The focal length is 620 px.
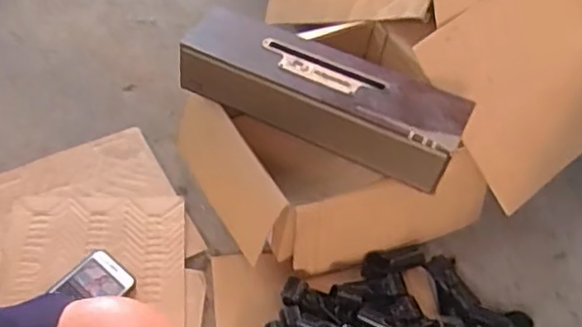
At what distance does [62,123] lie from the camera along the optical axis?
3.319ft

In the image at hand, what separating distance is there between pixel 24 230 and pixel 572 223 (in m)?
0.81

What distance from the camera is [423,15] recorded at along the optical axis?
1009mm

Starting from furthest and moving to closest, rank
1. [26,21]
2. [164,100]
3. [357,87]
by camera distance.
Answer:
1. [26,21]
2. [164,100]
3. [357,87]

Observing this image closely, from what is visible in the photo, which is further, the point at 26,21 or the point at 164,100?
the point at 26,21

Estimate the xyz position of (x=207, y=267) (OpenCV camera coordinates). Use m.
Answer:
(-0.118, 0.146, 0.864)

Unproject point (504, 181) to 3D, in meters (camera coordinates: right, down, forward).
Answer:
(0.288, 0.024, 0.915)

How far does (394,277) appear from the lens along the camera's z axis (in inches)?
34.37

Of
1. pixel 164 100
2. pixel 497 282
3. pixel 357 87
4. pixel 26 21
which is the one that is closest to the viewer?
pixel 357 87

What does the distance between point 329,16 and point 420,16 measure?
14.6 cm

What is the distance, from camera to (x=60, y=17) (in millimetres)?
1181

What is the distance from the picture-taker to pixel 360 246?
0.88 meters

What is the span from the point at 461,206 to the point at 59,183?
589 mm

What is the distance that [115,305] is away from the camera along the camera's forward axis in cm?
39.7

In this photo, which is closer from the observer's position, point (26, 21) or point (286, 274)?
point (286, 274)

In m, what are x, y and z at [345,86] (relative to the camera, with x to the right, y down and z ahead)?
(0.067, -0.100, 0.821)

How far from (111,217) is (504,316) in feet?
1.80

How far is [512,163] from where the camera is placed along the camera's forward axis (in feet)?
3.01

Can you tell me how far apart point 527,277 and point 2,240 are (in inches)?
29.36

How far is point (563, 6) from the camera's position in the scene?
0.99 meters

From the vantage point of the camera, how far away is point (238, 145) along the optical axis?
0.94 meters
